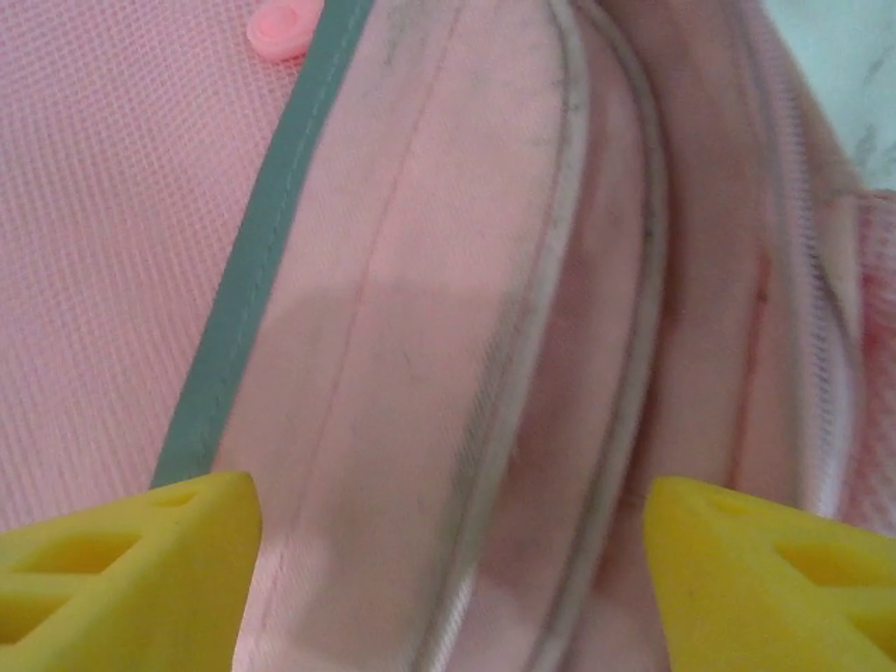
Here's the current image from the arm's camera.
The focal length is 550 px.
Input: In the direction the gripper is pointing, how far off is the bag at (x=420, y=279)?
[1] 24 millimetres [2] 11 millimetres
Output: [1] 24 millimetres
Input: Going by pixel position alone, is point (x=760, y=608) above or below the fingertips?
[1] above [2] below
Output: [2] below
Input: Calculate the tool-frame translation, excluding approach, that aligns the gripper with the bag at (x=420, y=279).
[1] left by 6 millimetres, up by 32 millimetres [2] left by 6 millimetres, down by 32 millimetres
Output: [1] left by 6 millimetres, up by 32 millimetres
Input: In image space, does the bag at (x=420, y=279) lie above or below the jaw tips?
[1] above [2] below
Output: [1] above
